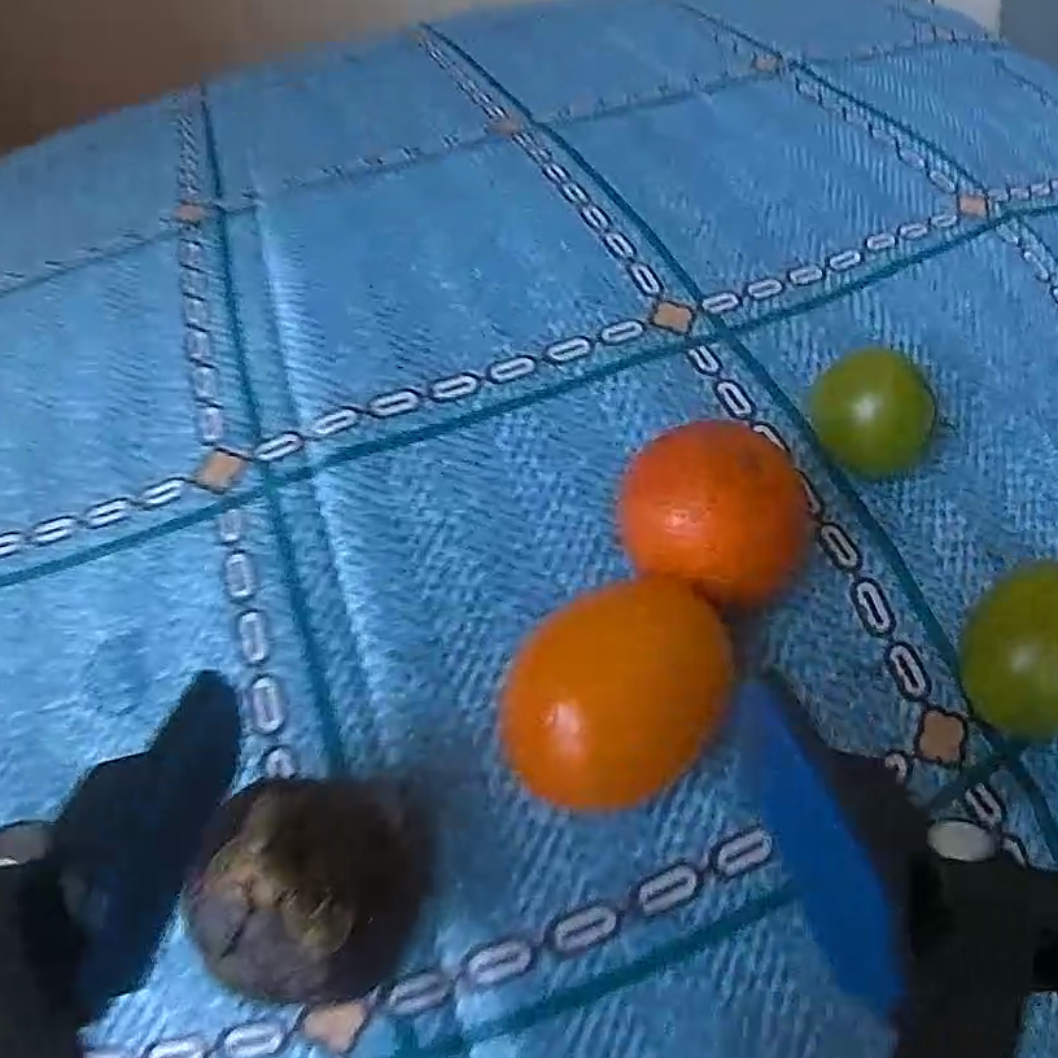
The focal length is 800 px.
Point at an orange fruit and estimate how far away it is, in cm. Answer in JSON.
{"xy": [617, 689], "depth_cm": 12.0}
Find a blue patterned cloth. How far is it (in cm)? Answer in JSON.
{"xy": [279, 379], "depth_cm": 20.7}
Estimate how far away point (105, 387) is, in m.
0.212
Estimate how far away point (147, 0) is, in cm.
79.3
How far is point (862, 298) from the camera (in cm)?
20.9
